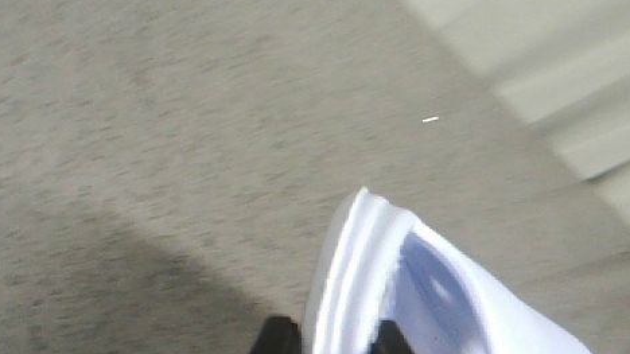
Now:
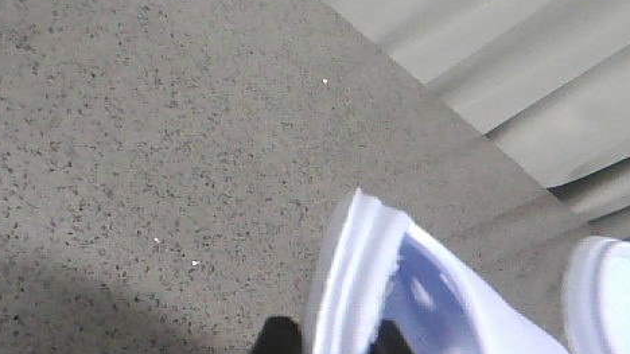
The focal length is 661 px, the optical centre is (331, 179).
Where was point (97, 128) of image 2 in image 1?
[202, 169]
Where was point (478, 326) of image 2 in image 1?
moved
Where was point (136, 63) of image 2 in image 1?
[245, 99]
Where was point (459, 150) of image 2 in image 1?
[559, 196]
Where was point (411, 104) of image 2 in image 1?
[513, 144]
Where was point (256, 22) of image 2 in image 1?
[366, 54]
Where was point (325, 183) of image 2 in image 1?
hidden
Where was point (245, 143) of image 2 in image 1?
[345, 187]
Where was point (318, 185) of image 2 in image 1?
hidden
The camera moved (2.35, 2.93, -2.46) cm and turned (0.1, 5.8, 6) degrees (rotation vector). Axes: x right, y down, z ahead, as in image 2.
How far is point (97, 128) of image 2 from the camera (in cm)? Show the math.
Same point in image 1: (202, 169)
Lens distortion: small
Without the rotation = (202, 169) rotated by (-0.1, -5.8, -6) degrees = (131, 187)
Shift in y = 187 − 128 = 59 px
Pixels from centre = 187 − 179 = 8 px
Depth = (focal length × move down − pixels from centre × move ahead) ÷ shift = (661 × 2.93 − 8 × (-2.46)) ÷ 59 = (1936.73 − (-19.68)) ÷ 59 = 1956.41 ÷ 59 = 33.2 cm
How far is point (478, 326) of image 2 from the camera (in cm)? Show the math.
Same point in image 1: it moved, so can't triangulate
Depth ≈ 13.1 cm
